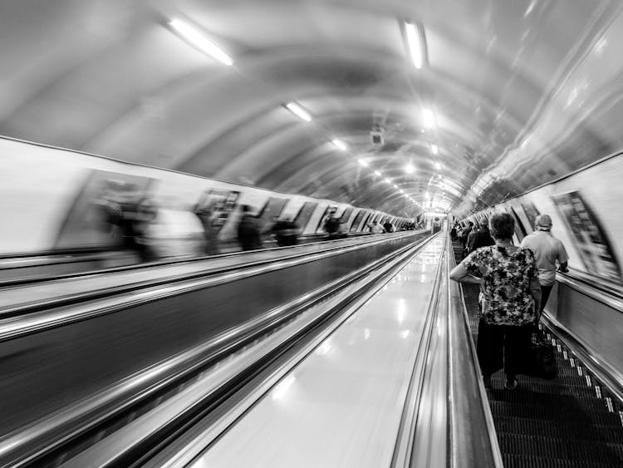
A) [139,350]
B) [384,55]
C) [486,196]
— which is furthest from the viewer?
[486,196]

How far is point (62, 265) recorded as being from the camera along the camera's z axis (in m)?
8.62

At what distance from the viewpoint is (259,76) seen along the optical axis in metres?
8.70

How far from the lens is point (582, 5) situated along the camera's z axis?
389 centimetres

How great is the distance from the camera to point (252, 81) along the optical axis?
29.1 feet

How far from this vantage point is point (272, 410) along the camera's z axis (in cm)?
252

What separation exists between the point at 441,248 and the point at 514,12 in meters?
14.4

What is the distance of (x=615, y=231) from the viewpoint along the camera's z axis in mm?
5945

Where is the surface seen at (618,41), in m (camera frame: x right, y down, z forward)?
(2.79, -1.75, 3.79)

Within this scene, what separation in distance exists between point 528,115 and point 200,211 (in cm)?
955

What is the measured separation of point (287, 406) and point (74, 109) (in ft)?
23.4

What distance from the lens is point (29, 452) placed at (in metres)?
2.05

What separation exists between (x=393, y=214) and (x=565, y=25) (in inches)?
1769

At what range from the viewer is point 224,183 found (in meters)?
13.4

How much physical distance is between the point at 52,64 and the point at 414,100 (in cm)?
741

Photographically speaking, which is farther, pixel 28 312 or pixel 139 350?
pixel 139 350

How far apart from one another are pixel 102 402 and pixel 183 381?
0.77 m

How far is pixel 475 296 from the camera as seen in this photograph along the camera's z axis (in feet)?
34.0

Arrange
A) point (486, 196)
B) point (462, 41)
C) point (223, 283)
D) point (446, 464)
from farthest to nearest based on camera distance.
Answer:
point (486, 196), point (462, 41), point (223, 283), point (446, 464)

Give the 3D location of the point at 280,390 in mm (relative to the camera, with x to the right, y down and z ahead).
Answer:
(-209, 1047, 2797)

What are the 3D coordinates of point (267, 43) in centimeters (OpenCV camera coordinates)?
(-79, -337, 740)

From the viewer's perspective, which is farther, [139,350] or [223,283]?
[223,283]
